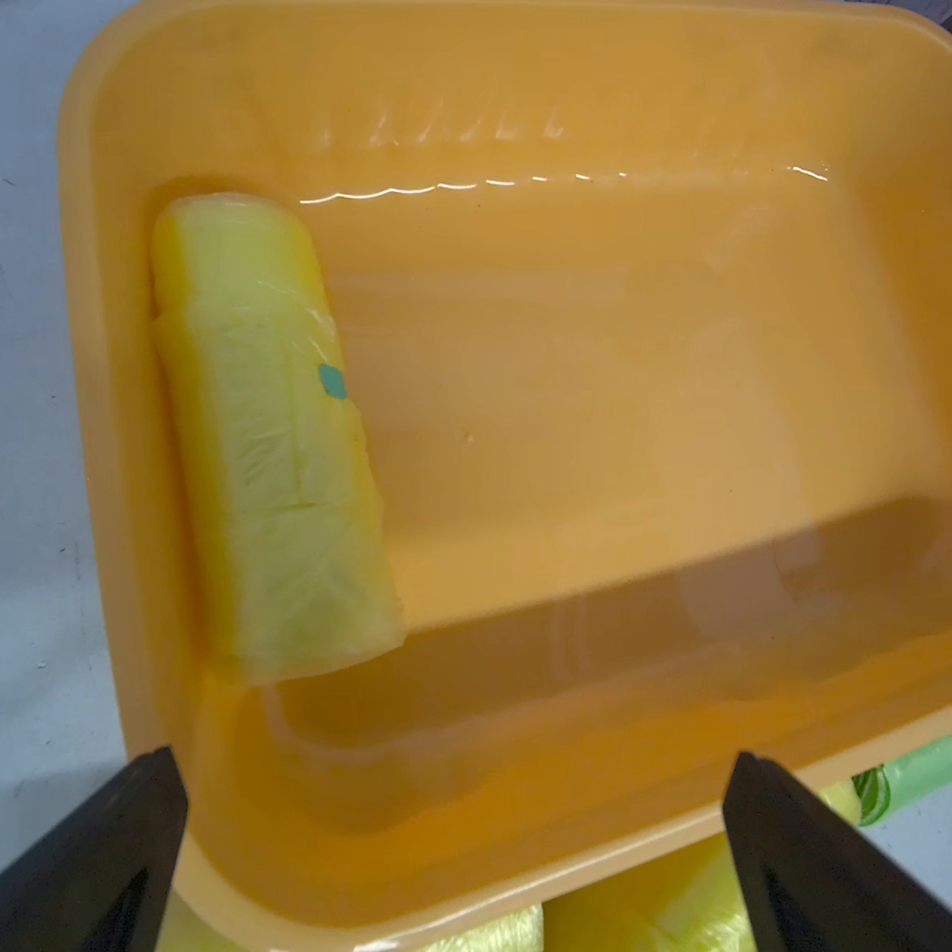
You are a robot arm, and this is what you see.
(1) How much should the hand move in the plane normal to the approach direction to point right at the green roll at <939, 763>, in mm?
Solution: 162 millimetres right and 81 millimetres down
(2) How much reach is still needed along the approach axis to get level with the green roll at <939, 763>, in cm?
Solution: 6.6 centimetres
